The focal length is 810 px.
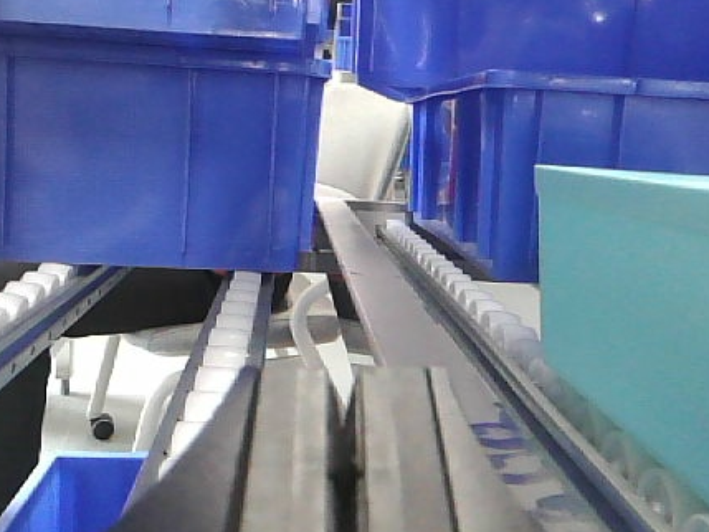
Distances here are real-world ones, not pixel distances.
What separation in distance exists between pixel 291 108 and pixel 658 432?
36.6 cm

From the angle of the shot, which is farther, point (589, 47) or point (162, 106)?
point (589, 47)

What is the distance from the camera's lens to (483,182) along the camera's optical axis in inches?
27.87

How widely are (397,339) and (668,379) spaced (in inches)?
9.12

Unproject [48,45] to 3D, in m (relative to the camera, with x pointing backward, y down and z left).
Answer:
(-0.556, -0.154, 0.214)

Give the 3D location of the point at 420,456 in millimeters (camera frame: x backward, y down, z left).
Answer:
(-94, 21, -7)

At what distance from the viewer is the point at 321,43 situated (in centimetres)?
62.9

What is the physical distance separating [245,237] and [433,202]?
0.325 meters

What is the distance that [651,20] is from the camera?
2.904ft

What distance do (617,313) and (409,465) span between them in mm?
286

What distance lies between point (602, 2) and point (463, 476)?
882 millimetres

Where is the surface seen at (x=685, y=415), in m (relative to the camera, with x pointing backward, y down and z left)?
(-0.308, 0.053, -0.119)

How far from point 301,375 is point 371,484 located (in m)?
0.022

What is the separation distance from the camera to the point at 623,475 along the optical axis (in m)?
0.349

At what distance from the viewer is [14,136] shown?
591mm

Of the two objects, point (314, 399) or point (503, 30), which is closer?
point (314, 399)

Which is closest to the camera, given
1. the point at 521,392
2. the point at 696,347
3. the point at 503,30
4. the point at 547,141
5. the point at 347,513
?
the point at 347,513

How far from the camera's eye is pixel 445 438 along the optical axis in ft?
0.320

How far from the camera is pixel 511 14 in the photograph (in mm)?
899

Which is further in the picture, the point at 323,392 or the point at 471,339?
the point at 471,339

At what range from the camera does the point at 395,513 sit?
8.4 cm

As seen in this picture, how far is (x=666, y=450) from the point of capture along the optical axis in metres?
0.322

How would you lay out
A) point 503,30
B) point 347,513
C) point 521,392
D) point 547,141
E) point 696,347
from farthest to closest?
1. point 503,30
2. point 547,141
3. point 521,392
4. point 696,347
5. point 347,513
